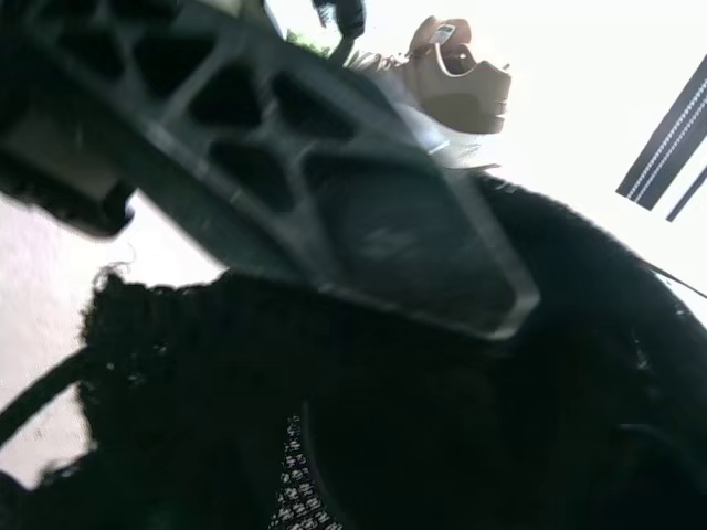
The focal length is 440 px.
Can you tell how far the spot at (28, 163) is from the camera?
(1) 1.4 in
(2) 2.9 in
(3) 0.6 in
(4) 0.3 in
2
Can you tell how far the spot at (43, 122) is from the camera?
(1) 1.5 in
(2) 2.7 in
2
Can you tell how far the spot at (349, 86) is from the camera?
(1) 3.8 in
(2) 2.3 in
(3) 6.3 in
2
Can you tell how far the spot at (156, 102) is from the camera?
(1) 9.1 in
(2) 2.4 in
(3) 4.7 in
2
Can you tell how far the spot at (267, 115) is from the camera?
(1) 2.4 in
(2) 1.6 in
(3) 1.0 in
1
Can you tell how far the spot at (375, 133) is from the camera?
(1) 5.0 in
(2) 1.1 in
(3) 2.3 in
3
